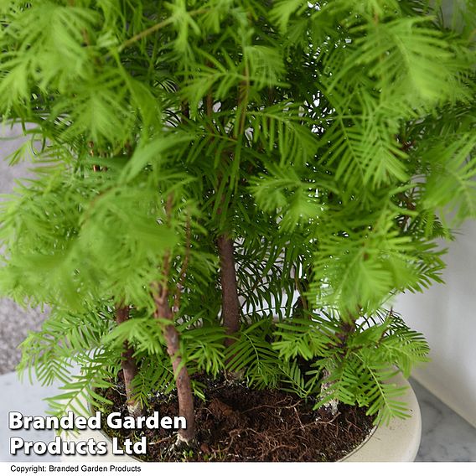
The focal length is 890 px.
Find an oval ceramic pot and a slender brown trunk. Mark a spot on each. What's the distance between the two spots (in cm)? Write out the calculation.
Oval ceramic pot: at (368, 450), depth ≈ 62.5 cm
Slender brown trunk: at (178, 366), depth ≈ 57.8 cm
Offset in the image plane ≈ 14.7 cm
Depth offset = 62.5 − 57.8 = 4.7 cm
Straight-line distance = √(offset in the image plane² + depth offset²) = √(14.7² + 4.7²) = 15.4 cm
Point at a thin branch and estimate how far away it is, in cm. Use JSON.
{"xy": [156, 28], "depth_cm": 48.3}
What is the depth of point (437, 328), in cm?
76.3
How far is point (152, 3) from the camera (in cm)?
51.7
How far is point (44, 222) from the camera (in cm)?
52.6
